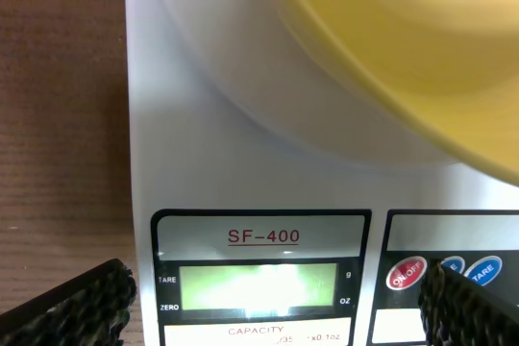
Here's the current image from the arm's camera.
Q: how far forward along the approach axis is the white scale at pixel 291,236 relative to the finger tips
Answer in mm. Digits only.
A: 10
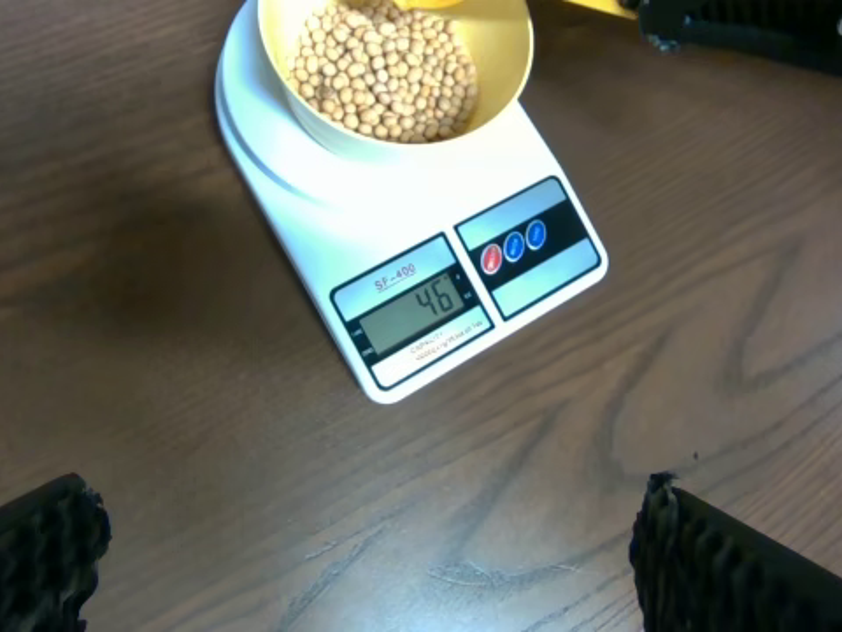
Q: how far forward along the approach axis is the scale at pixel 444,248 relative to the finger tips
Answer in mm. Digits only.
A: 202
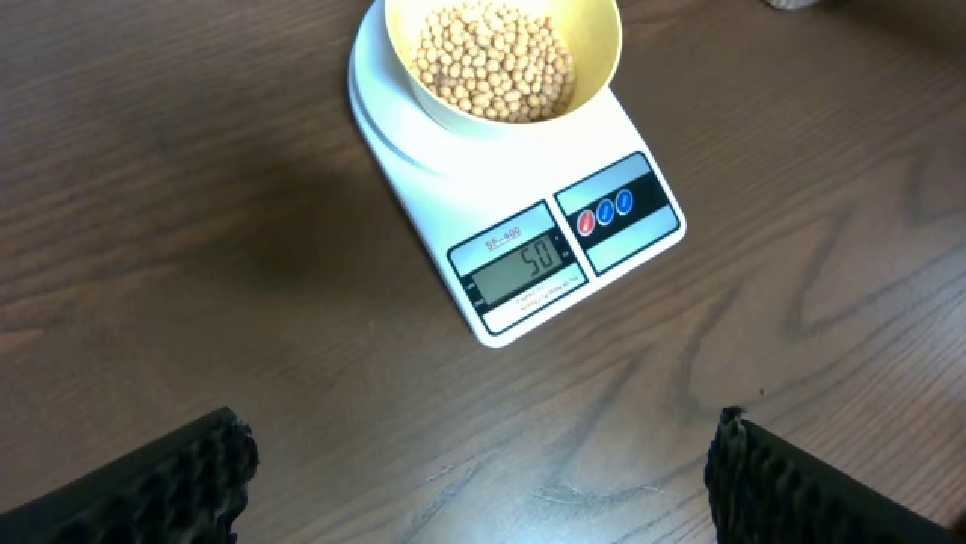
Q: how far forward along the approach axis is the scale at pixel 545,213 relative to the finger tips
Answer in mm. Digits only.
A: 202
